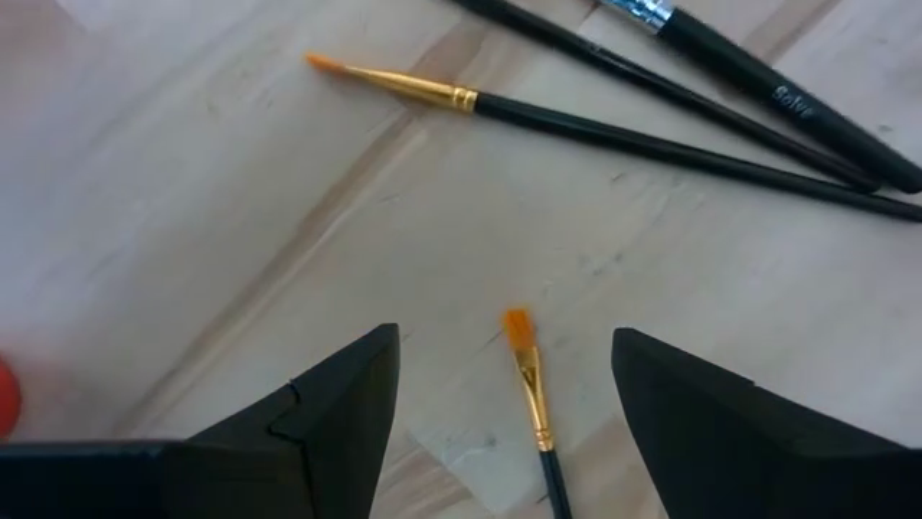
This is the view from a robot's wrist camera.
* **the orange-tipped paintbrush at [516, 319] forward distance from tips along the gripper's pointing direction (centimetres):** 2
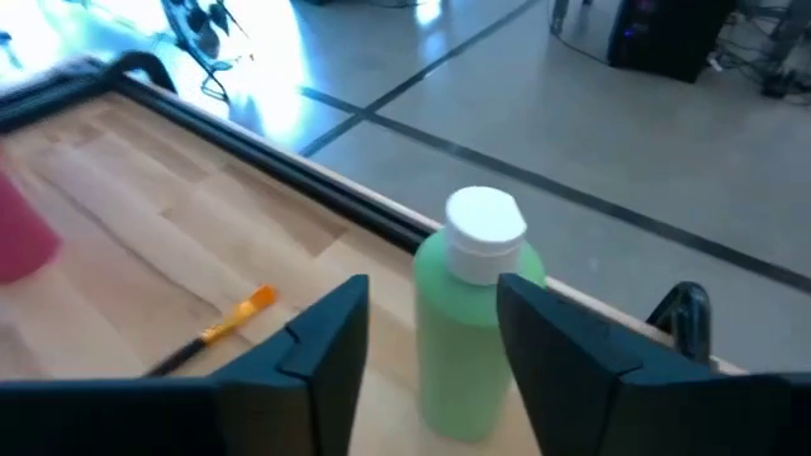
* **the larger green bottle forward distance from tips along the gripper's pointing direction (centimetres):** 3
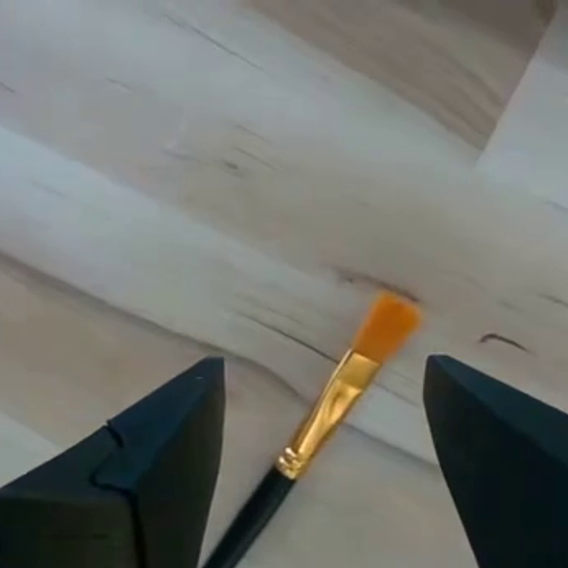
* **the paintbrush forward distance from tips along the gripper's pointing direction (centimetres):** 4
